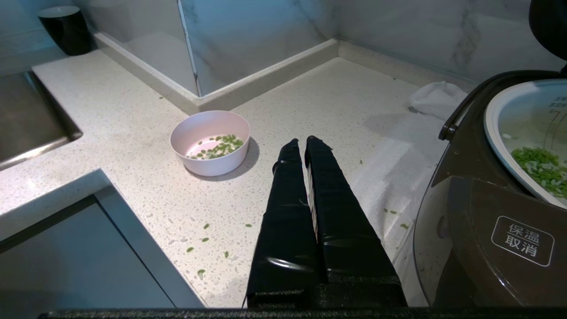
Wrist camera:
The bowl near 211,141 appears at a camera distance of 472 millimetres.
From the viewpoint of this photo, the worktop near 146,132 is 496 millimetres away.
The estimated depth of the pot near 527,132 from the camera is 297 millimetres.
From the look of it, the rice cooker near 495,230 is 131 millimetres from the camera.
The depth of the white cloth near 436,98 is 508 millimetres.
Of point 104,235 and point 478,132, the one with the larger depth is point 104,235.
Point 432,64 lies at roughly 586 millimetres from the camera.
Measured point to point, point 274,71 and the rice cooker near 495,230 are 515 millimetres apart.
